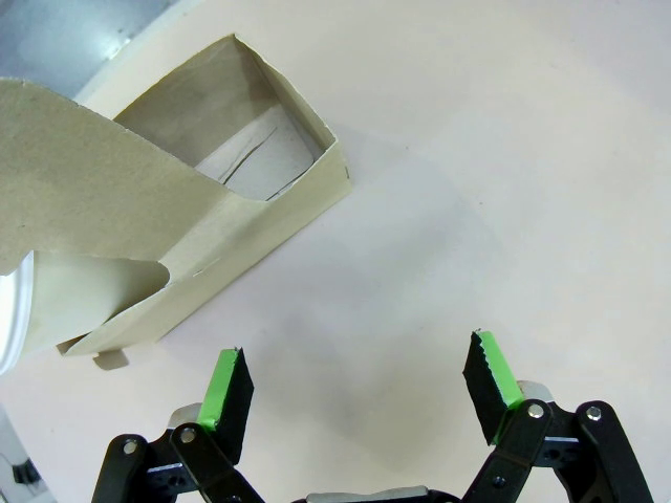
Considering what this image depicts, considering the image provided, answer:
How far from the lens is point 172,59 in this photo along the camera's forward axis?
26.8cm

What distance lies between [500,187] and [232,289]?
0.190m

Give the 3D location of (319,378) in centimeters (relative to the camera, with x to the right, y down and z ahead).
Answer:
(-1.0, 7.8, 23.7)

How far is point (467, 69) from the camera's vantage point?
0.235 m

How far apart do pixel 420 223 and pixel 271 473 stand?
0.656 feet

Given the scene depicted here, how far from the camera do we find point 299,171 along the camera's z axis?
0.248 m

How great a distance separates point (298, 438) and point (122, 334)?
0.436 ft

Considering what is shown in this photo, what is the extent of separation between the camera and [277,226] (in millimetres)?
213

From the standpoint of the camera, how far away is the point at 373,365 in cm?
23.3

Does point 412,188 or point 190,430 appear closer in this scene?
point 190,430

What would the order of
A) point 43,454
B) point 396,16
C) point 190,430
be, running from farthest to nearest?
point 43,454 → point 396,16 → point 190,430

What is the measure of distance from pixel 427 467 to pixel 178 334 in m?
0.195

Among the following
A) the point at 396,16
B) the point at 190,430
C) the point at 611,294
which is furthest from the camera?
the point at 396,16

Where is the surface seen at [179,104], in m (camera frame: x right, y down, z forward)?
(-0.087, -0.086, 0.189)

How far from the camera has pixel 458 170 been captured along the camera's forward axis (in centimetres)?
23.2

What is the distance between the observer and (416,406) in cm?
22.7

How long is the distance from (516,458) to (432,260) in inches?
6.55

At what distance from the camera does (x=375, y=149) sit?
0.241 metres

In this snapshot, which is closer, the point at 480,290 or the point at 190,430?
the point at 190,430

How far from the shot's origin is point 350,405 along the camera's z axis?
233 millimetres

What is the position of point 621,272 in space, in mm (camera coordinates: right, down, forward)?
(198, 11, 212)

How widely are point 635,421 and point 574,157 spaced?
203mm
